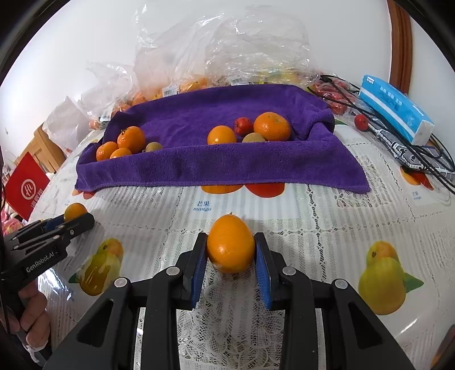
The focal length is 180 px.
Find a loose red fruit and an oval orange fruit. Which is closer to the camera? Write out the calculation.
Loose red fruit: pixel (361, 122), depth ~ 20.5 cm
Oval orange fruit: pixel (230, 247), depth ~ 9.8 cm
Depths: 9.8 < 20.5
Closer: oval orange fruit
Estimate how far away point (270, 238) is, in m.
0.127
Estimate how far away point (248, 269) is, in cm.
11.4
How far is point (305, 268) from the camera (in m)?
0.107
